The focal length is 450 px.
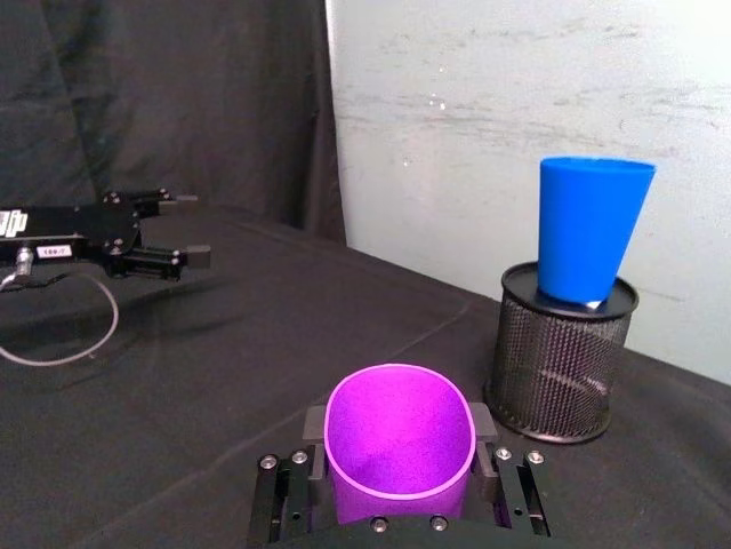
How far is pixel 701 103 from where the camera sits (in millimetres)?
525

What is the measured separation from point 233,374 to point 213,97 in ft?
2.014

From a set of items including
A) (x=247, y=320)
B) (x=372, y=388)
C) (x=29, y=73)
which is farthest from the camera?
(x=29, y=73)

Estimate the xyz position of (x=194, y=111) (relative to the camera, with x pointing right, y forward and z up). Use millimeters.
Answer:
(-301, 793, 290)

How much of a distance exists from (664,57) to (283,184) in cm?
68.0

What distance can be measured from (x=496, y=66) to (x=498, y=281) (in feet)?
1.175

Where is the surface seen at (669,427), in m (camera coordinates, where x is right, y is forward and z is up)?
(0.211, 0.308, -0.105)

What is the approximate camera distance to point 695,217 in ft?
1.841

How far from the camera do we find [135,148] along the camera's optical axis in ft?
2.478

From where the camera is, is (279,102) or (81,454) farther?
(279,102)

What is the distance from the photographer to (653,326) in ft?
2.081

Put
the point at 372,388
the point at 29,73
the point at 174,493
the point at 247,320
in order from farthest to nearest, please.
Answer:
1. the point at 29,73
2. the point at 247,320
3. the point at 174,493
4. the point at 372,388

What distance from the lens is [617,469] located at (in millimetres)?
275

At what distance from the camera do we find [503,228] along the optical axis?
77.5 centimetres

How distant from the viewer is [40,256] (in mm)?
335

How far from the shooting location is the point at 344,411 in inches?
6.48

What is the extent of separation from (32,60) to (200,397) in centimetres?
59.2

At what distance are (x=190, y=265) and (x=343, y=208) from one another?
0.741 m

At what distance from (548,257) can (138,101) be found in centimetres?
72.0

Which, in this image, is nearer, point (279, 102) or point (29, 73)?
point (29, 73)

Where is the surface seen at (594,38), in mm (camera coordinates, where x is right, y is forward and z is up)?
(304, 590, 313)

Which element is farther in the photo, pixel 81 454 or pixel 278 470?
pixel 81 454

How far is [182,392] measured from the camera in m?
0.347
